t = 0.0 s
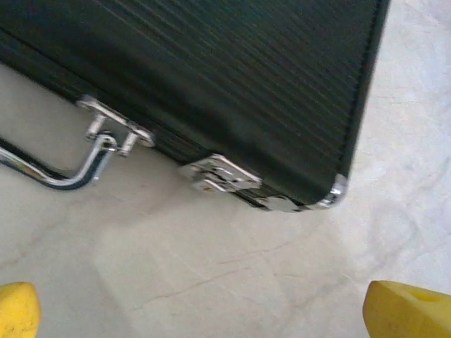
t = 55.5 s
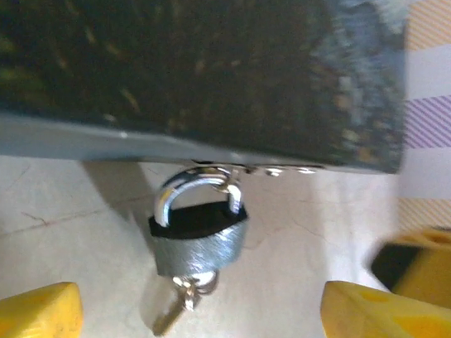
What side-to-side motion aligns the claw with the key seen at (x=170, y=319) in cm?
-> Left: 1.2cm.
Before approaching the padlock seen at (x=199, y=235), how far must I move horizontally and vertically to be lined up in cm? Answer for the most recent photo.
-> Left: 0.0cm and up: 1.2cm.
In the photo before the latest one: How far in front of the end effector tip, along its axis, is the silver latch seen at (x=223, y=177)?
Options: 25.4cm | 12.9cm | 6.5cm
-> 6.5cm
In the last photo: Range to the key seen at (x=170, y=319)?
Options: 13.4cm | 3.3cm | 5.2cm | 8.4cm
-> 13.4cm
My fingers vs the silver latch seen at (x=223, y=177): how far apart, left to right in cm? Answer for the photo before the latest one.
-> Right: 1.1cm.
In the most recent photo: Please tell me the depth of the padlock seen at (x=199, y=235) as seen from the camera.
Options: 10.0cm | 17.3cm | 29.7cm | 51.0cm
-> 10.0cm
